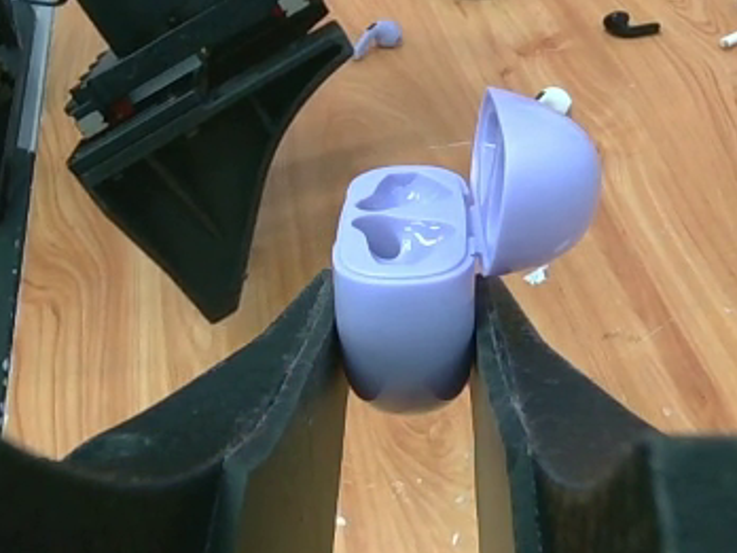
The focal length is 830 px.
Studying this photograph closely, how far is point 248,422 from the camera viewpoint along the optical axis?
85mm

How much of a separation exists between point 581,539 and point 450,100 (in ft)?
1.335

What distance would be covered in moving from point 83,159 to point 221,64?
0.056 m

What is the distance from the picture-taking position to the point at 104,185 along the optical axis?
0.919 feet

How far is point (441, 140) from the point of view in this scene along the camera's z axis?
419 millimetres

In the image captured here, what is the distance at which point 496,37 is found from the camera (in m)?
0.469

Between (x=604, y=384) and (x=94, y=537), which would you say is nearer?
(x=94, y=537)

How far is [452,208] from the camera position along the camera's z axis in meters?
0.124

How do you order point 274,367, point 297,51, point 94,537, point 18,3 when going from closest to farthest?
point 94,537 < point 274,367 < point 297,51 < point 18,3

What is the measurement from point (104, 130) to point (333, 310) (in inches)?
7.27

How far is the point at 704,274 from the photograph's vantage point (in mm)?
346

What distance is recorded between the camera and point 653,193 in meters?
0.379

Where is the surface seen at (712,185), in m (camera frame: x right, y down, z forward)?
(0.164, -0.043, 0.377)

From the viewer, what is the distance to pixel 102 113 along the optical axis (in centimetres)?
28.0

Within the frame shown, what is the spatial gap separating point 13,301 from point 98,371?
63 mm

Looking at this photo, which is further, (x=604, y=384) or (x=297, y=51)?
(x=604, y=384)

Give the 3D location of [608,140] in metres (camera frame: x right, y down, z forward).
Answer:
(0.122, -0.068, 0.404)

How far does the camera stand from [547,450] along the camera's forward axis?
0.242ft

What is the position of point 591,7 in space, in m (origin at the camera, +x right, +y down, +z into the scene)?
(0.136, -0.163, 0.478)

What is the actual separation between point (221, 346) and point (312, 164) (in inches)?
4.39

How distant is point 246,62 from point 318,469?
211 millimetres

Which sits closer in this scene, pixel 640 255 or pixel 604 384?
pixel 604 384

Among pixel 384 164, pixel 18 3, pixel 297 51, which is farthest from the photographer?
pixel 18 3
